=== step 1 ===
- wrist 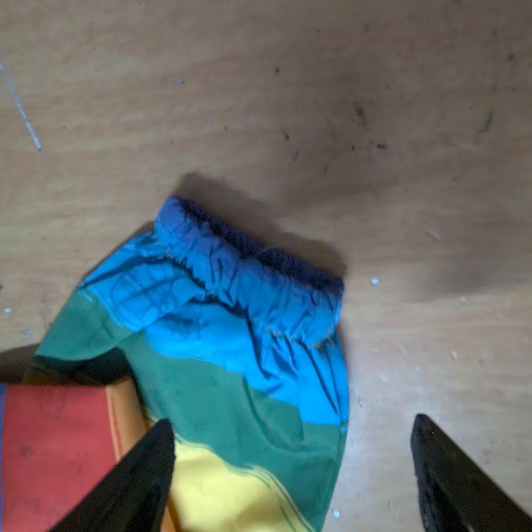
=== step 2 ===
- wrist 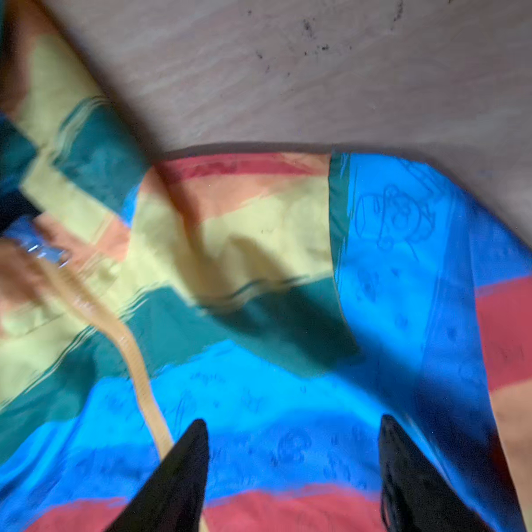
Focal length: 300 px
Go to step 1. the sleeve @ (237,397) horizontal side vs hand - left
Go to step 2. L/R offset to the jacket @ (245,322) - left: 0.9 in
